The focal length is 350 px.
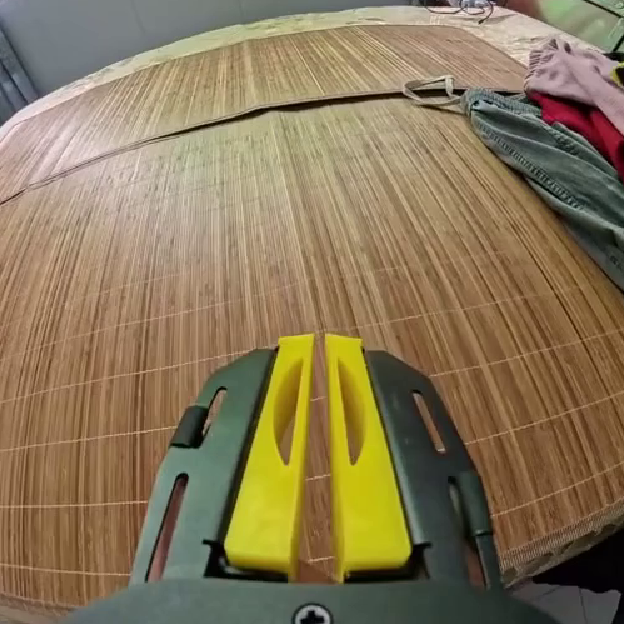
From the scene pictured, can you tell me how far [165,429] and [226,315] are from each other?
182mm

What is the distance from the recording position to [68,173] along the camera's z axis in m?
0.84

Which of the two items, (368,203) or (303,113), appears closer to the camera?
(368,203)

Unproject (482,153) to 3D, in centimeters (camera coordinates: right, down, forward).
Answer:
(36.9, -35.4, 68.4)

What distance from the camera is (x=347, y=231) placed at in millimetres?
574

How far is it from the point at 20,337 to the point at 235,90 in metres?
0.90

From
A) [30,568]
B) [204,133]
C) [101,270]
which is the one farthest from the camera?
[204,133]

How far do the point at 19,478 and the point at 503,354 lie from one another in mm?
729

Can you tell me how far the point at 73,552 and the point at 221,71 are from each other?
4.594ft

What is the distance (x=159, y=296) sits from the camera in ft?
1.76

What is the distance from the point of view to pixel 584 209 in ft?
1.63

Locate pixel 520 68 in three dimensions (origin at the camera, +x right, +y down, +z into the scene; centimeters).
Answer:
(75.8, -91.6, 99.5)

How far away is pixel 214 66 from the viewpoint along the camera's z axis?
1147mm

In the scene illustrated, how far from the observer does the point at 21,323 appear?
0.55m

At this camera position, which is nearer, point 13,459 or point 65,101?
point 13,459

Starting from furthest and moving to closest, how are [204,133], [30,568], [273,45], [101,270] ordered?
[273,45] > [204,133] > [101,270] > [30,568]

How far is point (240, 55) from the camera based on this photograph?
3.900 ft

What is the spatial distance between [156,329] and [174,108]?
821 mm

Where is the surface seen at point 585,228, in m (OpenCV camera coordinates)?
(0.468, -0.155, 0.492)

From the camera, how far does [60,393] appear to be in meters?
0.46

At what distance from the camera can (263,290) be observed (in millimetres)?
523

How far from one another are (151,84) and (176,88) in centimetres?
20.3

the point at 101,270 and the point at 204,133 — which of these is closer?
the point at 101,270
